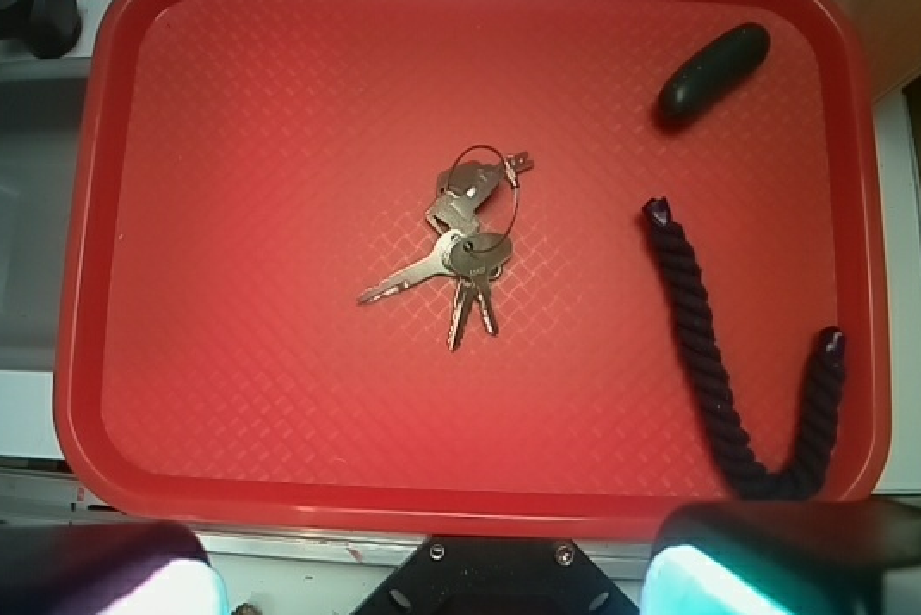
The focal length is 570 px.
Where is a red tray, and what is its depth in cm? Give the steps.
Pixel: (240, 397)
Edges: (71, 227), (881, 255)
Apparent span = sqrt((881 - 71)^2 + (255 - 227)^2) = 810 px
True span ≈ 41.9 cm
Distance = focal length * true span / apparent span = 570 * 41.9 / 810 = 29.5 cm
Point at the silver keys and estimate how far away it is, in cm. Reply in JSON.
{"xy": [460, 248], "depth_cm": 28.9}
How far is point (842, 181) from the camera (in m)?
0.289
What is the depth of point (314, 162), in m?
0.297
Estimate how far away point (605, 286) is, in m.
0.290
